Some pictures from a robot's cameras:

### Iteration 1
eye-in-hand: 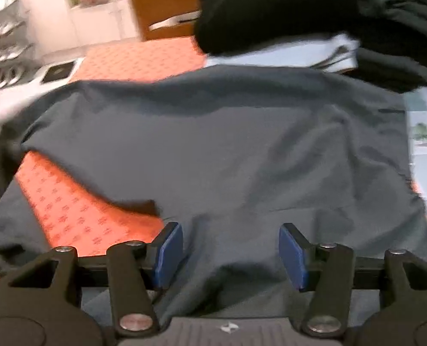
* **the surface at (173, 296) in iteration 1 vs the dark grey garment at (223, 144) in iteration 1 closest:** The surface at (173, 296) in iteration 1.
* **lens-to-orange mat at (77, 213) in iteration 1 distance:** 38.0 centimetres.

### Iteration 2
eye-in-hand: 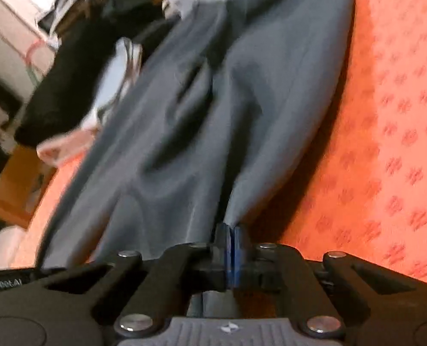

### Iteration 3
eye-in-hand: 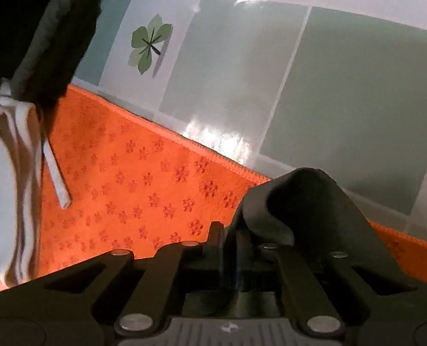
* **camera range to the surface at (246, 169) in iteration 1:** 37.2 centimetres.

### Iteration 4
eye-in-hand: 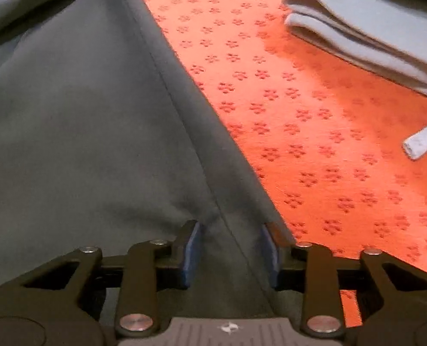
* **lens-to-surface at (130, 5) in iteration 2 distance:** 69.2 centimetres.
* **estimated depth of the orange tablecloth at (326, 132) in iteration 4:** 21.6 centimetres.
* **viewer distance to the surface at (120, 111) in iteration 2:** 54.0 centimetres.
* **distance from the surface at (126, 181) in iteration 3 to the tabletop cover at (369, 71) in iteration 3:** 19.9 centimetres.
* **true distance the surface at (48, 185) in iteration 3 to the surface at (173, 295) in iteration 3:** 33.6 centimetres.
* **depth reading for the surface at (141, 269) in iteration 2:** 8.8 centimetres.
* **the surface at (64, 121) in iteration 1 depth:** 49.7 centimetres.
